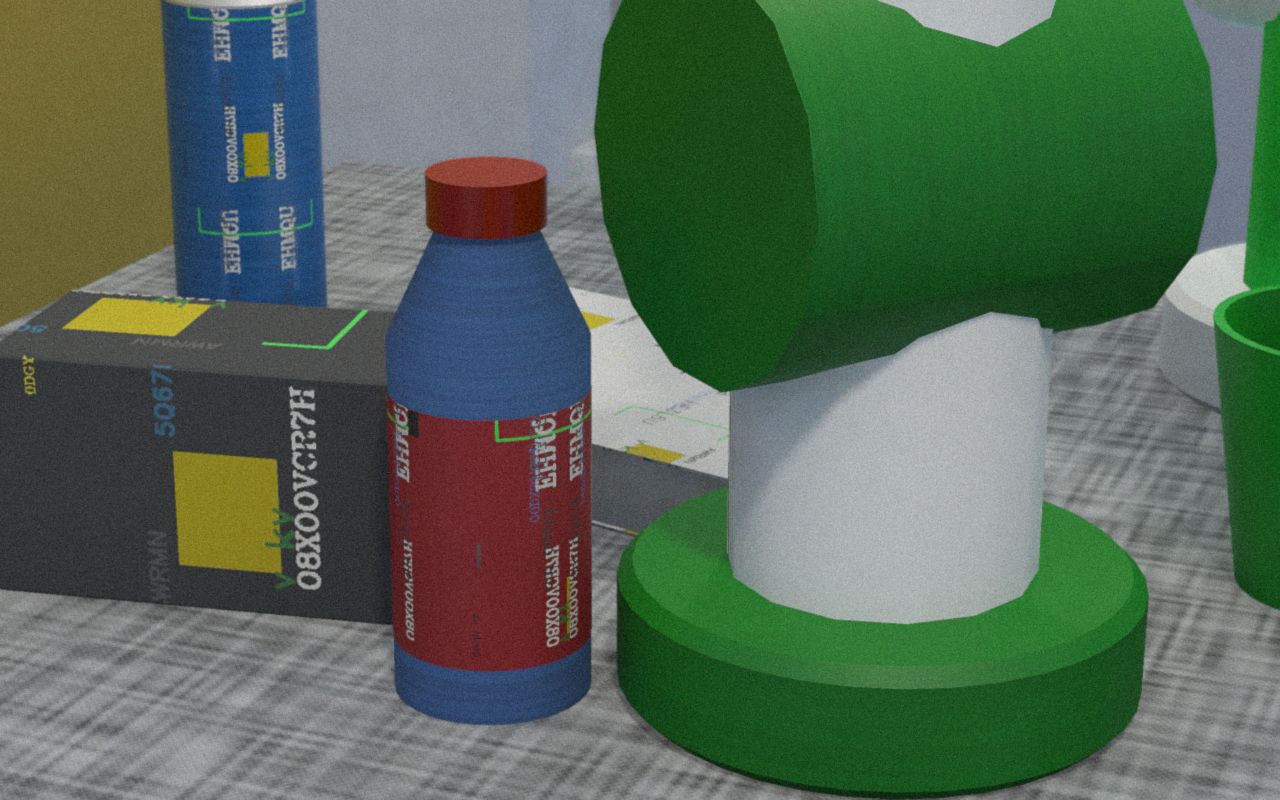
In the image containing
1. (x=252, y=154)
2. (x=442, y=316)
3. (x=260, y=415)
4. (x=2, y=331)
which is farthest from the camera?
(x=2, y=331)

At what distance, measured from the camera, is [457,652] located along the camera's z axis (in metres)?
0.662

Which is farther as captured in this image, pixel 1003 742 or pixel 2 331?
pixel 2 331

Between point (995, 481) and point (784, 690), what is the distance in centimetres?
7.3

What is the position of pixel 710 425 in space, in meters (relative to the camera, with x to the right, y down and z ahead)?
(0.021, 0.008, 0.801)

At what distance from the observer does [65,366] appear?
718 mm

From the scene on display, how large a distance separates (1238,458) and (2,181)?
589mm

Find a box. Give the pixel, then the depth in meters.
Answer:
(198, 455), 0.719 meters

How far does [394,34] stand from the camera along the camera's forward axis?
3537 mm

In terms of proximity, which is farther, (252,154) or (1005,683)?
(252,154)

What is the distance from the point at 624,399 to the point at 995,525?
0.203 metres

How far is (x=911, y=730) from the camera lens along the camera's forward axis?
0.621m

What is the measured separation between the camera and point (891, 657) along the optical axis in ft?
2.048

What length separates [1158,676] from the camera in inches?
27.43

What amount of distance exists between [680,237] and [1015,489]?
0.339ft

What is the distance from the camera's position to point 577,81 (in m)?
3.637

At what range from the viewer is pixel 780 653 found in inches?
24.66

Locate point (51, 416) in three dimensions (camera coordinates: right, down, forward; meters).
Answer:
(-0.161, 0.005, 0.724)
